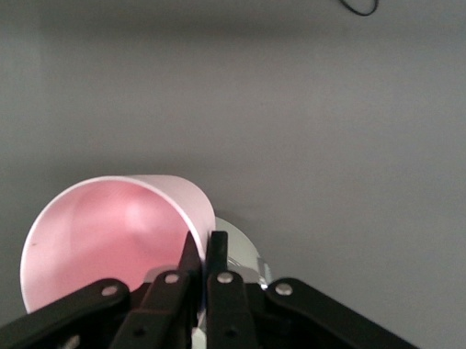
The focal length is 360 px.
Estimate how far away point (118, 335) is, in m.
0.09
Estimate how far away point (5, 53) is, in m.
0.54
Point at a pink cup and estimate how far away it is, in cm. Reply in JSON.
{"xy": [119, 227], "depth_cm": 21.9}
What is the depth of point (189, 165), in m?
0.57
